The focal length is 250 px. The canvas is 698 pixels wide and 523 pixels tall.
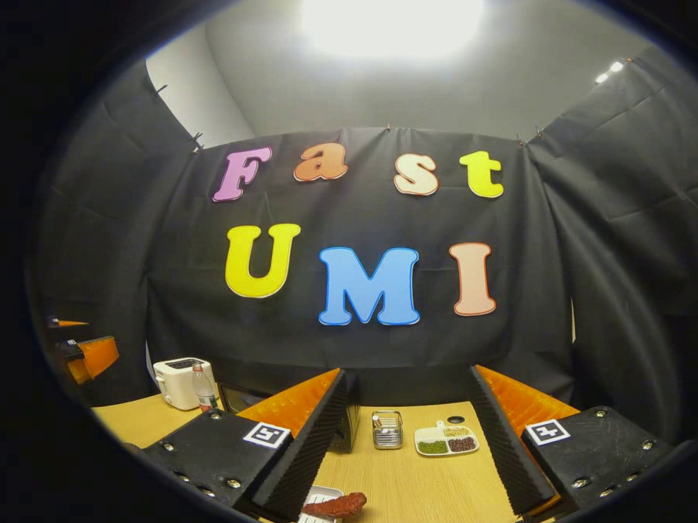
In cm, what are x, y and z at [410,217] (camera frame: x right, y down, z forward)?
(21.5, -18.1, 86.0)

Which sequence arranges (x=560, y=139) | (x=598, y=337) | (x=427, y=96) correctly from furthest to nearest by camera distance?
(x=427, y=96) > (x=560, y=139) > (x=598, y=337)

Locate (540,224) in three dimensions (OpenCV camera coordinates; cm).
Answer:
(72.1, -17.3, 73.3)

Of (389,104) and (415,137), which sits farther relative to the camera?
(389,104)

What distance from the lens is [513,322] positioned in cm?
69.9

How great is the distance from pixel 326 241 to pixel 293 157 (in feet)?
1.711

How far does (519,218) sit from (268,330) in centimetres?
106.6

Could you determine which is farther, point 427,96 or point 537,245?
point 427,96

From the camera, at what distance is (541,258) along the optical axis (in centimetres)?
70.2

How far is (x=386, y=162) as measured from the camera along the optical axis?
95.5 cm

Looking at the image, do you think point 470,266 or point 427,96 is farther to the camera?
point 427,96

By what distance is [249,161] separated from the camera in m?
1.077

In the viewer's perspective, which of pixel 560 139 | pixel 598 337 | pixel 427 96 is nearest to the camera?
pixel 598 337

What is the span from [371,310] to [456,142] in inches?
36.66

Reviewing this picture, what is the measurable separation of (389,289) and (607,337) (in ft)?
2.484

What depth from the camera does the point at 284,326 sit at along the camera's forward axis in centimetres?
83.0

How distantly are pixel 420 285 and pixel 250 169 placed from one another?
96.6 centimetres

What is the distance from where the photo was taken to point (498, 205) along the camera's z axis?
32.43 inches

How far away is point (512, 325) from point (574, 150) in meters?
0.845

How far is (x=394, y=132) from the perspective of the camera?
1027mm

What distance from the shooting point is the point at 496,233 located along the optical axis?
79.4cm

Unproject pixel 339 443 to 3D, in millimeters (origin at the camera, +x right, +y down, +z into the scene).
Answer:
(-53, 456, 414)

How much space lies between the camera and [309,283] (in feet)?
2.790
